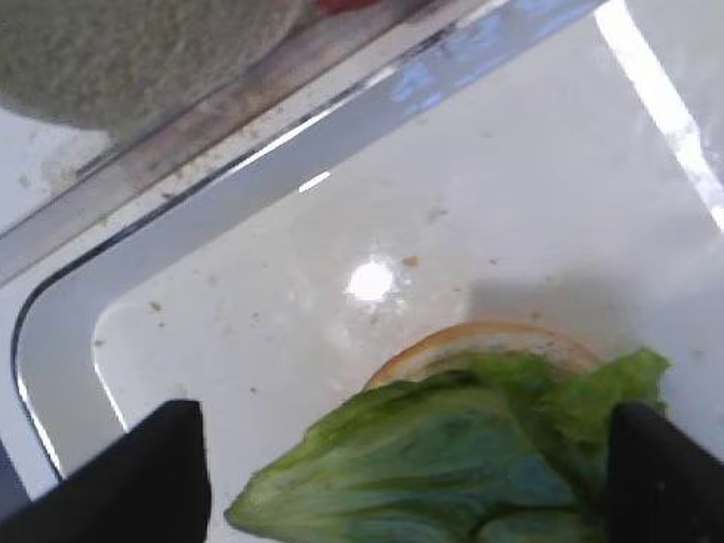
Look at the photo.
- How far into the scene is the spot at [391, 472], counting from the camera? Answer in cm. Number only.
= 16.4
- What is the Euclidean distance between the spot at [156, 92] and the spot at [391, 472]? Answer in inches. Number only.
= 4.8
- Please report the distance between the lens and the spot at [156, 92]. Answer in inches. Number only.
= 8.1
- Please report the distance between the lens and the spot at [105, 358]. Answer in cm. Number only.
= 25.2
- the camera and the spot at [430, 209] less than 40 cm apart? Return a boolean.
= True
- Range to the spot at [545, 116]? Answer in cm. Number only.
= 20.1
